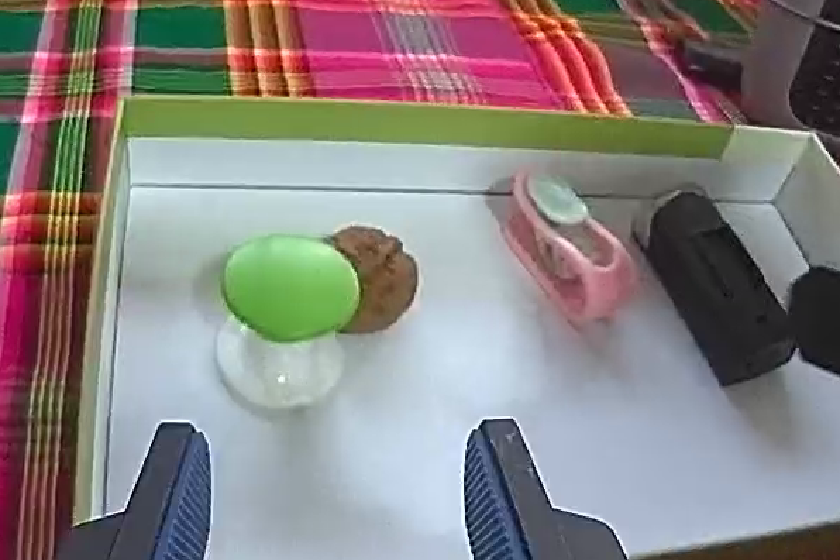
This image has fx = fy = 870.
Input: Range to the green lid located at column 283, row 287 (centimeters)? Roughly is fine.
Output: Approximately 20 centimeters.
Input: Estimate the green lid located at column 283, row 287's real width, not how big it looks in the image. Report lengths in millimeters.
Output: I'd say 32 millimeters.
